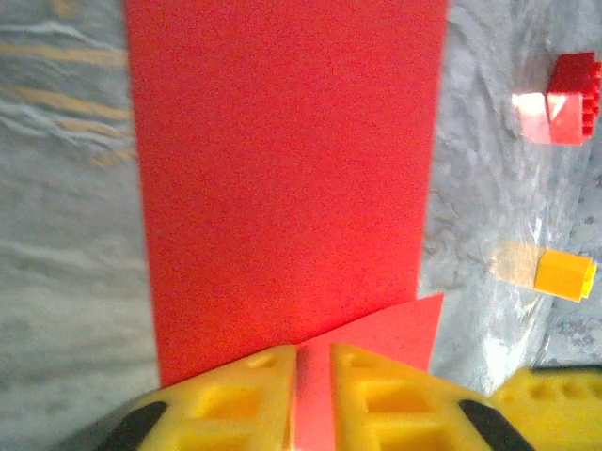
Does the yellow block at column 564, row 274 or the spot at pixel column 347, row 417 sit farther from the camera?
The yellow block at column 564, row 274.

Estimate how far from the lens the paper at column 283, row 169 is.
8.2 cm.

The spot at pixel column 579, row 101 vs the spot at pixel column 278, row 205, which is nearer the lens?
The spot at pixel column 278, row 205.

